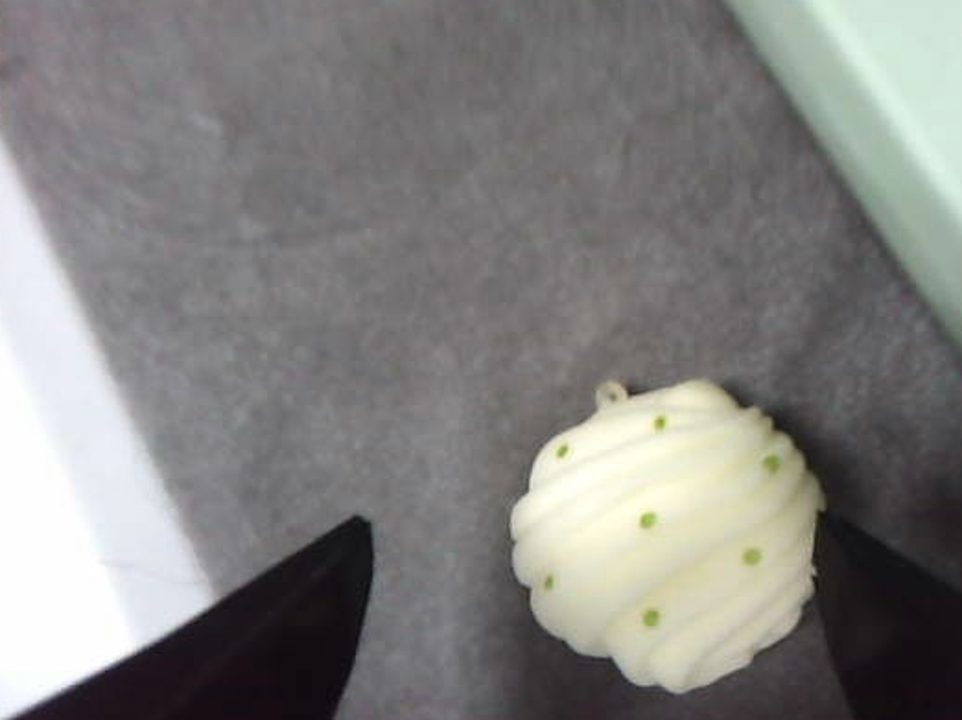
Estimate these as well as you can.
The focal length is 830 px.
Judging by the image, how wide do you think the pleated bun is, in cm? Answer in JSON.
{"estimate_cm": 5.4}
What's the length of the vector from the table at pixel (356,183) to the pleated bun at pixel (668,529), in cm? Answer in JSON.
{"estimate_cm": 10.1}
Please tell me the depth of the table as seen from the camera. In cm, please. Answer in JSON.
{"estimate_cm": 18.1}
